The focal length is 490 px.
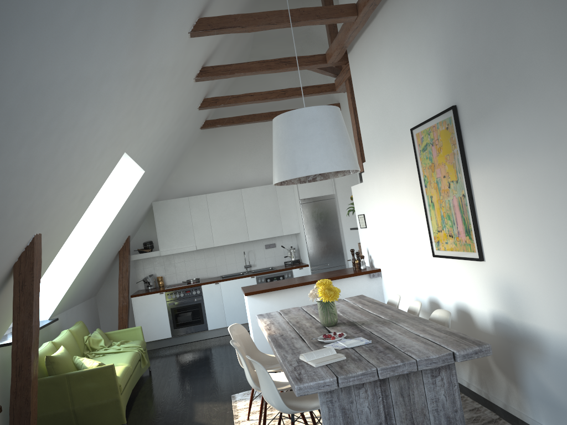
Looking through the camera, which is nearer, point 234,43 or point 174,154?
point 234,43

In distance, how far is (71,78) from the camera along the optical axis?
283cm

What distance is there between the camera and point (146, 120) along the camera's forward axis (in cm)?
489

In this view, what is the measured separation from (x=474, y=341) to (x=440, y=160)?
1656 mm

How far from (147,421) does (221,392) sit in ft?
2.66

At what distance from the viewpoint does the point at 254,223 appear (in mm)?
8413

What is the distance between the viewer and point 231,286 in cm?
803

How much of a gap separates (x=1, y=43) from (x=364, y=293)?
15.8 feet

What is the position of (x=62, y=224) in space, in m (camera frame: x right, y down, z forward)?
(-1.93, 0.10, 4.29)

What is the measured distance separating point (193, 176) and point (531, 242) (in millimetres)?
6573

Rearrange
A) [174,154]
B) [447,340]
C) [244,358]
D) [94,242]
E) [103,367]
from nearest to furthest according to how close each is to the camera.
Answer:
1. [447,340]
2. [244,358]
3. [103,367]
4. [94,242]
5. [174,154]

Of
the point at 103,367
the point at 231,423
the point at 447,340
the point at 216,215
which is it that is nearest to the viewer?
the point at 447,340

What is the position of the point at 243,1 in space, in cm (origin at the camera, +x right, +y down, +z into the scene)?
(-47, -252, 588)

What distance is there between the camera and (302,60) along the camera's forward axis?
595 cm

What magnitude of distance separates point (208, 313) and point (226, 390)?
284cm

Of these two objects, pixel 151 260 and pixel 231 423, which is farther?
pixel 151 260

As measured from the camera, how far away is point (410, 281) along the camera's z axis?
513cm

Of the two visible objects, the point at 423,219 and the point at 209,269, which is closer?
the point at 423,219

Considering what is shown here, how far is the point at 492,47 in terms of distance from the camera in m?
3.15

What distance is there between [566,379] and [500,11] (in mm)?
2271

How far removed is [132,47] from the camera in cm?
342

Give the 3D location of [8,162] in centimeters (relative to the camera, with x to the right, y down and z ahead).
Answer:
(-151, -28, 271)

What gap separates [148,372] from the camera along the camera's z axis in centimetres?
649
